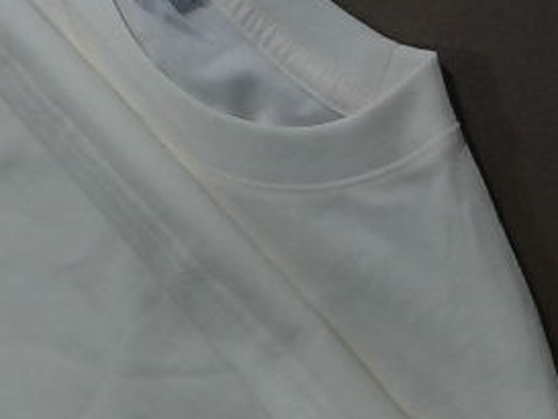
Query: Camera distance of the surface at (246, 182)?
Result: Depth: 12.6 in.
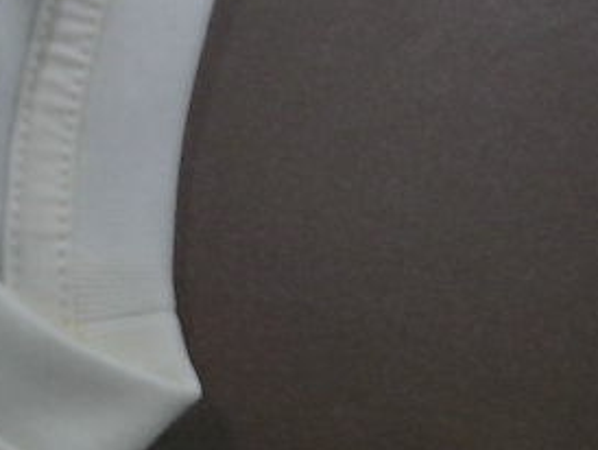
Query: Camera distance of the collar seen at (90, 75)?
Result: Depth: 6.7 in.
